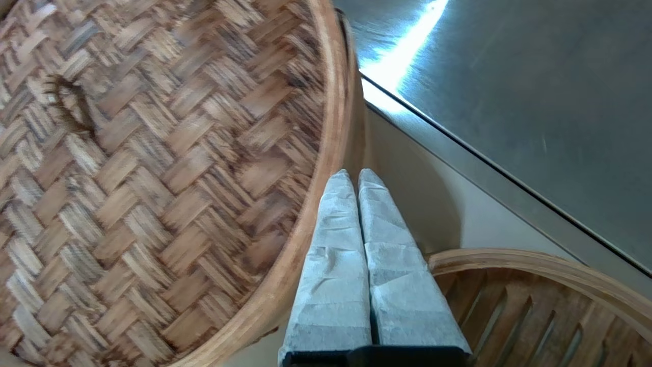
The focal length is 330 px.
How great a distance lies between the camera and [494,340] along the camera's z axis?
0.227 m

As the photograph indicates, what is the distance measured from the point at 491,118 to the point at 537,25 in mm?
95

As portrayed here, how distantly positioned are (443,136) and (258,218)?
0.204m

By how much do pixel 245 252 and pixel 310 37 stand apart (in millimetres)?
98

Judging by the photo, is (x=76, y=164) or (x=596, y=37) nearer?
(x=76, y=164)

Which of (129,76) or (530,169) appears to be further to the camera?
(530,169)

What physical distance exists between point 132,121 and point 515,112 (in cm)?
28.0

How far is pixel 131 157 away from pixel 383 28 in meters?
0.272

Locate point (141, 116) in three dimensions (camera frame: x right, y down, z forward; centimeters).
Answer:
(-8.8, -3.2, 15.4)

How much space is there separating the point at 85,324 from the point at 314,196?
0.130 m

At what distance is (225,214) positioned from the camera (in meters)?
0.145

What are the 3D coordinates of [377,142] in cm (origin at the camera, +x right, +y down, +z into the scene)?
(4.7, -3.9, 30.7)

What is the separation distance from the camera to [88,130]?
0.156 m

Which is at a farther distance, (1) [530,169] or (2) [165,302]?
(1) [530,169]

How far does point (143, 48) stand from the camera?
0.158 metres

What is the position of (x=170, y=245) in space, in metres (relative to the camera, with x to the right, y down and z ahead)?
(-0.071, 0.028, 0.148)

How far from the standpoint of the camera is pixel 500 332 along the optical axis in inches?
8.94

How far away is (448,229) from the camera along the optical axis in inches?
10.75

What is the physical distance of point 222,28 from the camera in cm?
15.1

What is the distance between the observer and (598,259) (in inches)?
9.30

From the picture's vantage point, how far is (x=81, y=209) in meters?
0.156
